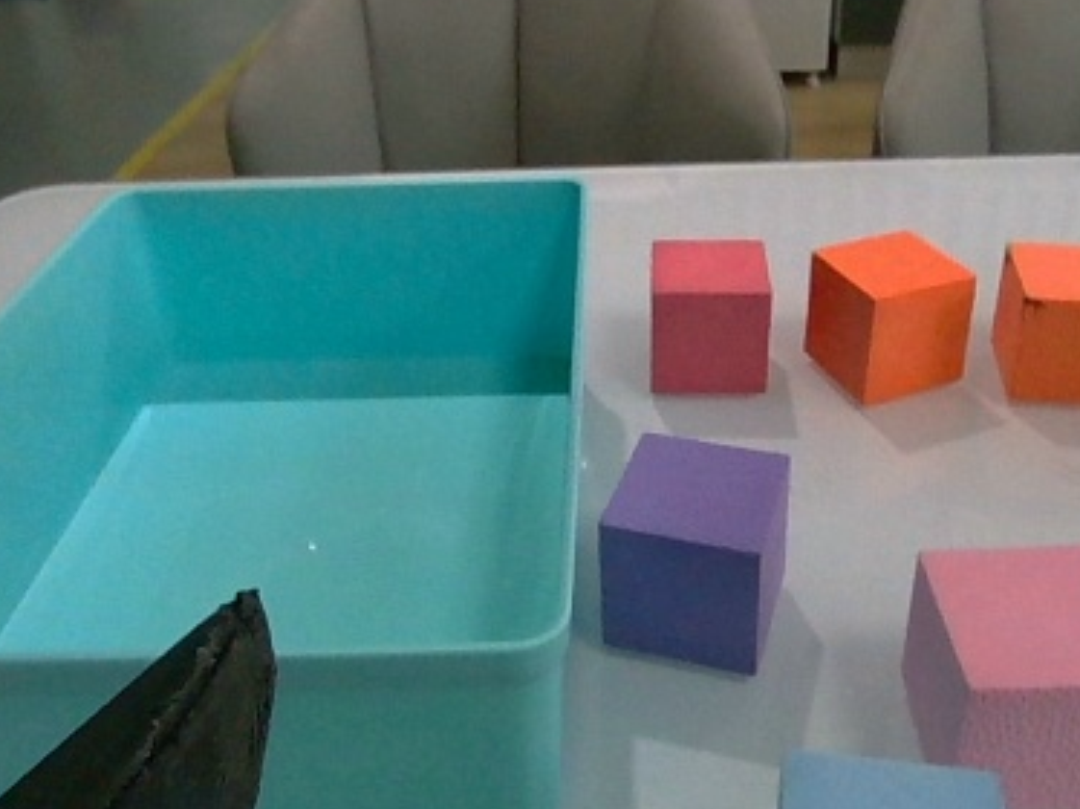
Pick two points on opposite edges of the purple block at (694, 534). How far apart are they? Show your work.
Physical size ≈ 8.0 cm
Endpoints: (674, 658), (709, 444)
Size in pixels = √((709 - 674)² + (658 - 444)²) = 217 px
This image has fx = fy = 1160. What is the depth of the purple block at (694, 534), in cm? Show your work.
Distance from the camera = focal length · physical size / size in pixels = 1160 · 8.0 / 217 = 42.8 cm
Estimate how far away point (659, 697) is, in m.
0.421
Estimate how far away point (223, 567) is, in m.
0.484
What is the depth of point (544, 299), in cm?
59.8
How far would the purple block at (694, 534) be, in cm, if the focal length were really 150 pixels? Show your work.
Distance from the camera = focal length · physical size / size in pixels = 150 · 8.0 / 217 = 5.5 cm
